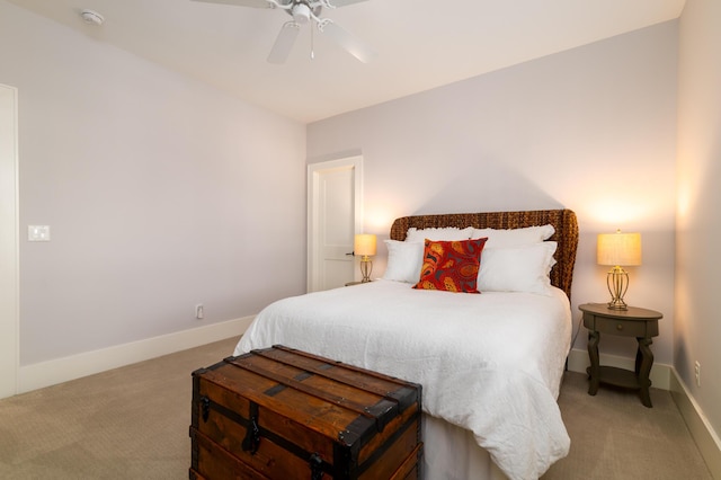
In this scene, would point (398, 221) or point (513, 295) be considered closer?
point (513, 295)

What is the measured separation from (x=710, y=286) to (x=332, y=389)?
1.91 metres

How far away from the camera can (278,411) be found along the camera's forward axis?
1167 mm

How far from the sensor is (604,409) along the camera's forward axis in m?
2.13

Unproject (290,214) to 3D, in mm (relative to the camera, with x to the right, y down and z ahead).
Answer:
(-906, -326, 4340)

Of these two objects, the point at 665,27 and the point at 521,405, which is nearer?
the point at 521,405

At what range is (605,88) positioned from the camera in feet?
8.69

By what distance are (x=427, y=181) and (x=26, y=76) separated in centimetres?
330

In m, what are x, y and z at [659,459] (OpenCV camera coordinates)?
(1.46, 1.07, 1.65)

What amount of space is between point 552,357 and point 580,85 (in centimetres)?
233

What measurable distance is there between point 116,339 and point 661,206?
14.3 feet

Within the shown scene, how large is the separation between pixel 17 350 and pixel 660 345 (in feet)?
14.8

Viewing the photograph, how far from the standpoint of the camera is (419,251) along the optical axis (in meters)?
2.90

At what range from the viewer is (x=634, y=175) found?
254cm

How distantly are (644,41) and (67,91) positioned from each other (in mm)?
4318

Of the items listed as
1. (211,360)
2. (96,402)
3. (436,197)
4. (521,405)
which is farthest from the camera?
(436,197)

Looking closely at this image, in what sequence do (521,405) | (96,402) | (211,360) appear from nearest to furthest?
(521,405)
(96,402)
(211,360)

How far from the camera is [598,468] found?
1.59 metres

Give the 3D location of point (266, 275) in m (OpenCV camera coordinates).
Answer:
(-1.13, 0.43, 4.05)

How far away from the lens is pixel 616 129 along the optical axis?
2604mm

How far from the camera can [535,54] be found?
285 centimetres

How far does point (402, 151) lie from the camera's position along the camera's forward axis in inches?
146

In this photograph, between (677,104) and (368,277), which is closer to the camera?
(677,104)
